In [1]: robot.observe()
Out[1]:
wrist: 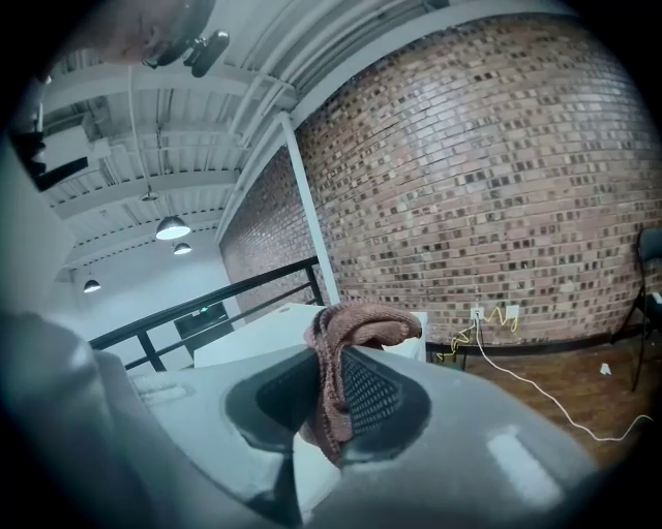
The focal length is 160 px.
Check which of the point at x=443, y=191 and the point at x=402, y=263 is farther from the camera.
point at x=402, y=263
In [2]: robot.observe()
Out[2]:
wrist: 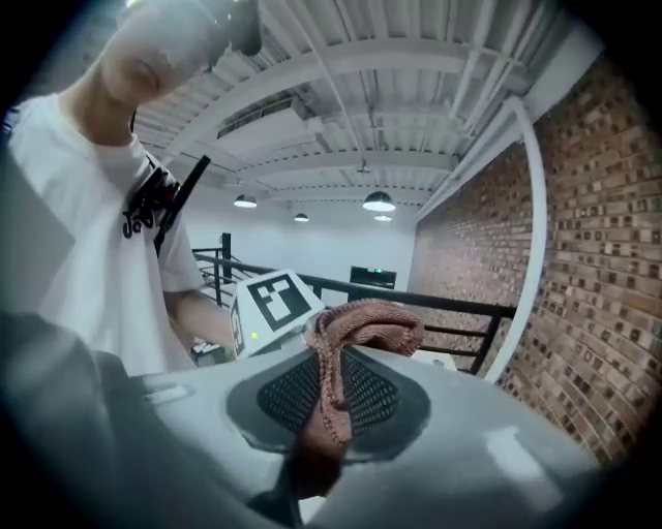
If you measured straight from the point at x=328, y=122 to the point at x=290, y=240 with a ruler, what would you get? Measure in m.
5.755
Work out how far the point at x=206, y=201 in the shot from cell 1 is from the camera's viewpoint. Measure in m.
2.967
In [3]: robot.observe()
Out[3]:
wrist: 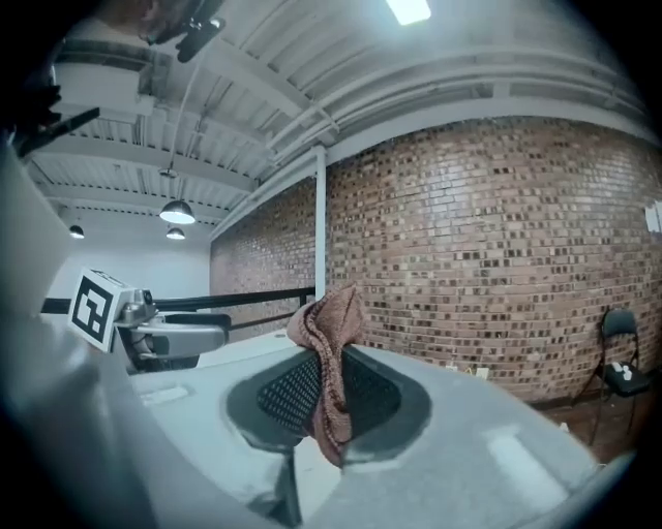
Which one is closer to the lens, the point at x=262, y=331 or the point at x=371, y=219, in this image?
point at x=371, y=219
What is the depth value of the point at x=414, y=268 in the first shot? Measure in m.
1.019
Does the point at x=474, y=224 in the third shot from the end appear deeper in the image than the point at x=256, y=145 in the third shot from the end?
no
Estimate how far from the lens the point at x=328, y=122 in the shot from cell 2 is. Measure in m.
1.392
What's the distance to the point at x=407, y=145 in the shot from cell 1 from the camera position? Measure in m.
0.800
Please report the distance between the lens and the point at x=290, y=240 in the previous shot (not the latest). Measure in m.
6.806
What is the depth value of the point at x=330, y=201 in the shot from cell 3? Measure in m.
1.584
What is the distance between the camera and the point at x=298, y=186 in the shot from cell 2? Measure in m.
4.610
